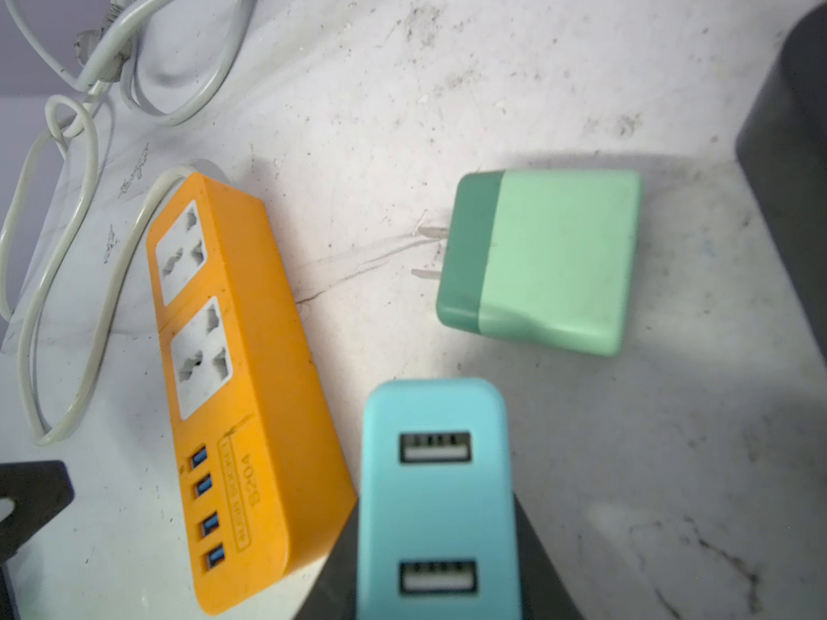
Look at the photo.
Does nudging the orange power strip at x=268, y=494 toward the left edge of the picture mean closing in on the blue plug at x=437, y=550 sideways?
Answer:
No
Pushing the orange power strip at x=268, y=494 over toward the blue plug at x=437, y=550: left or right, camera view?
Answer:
Right
